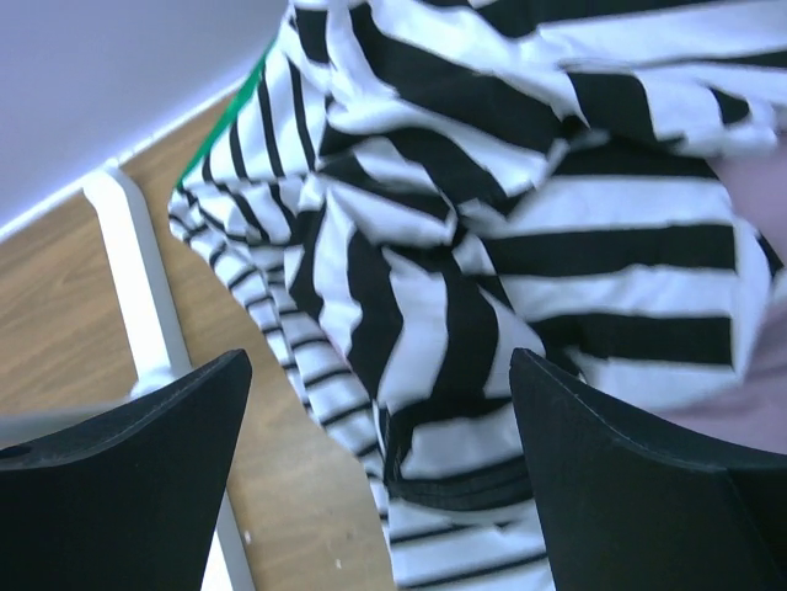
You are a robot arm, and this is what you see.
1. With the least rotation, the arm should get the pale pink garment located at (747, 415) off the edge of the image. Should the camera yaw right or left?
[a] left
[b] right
a
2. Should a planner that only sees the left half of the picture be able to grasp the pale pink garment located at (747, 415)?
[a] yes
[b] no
b
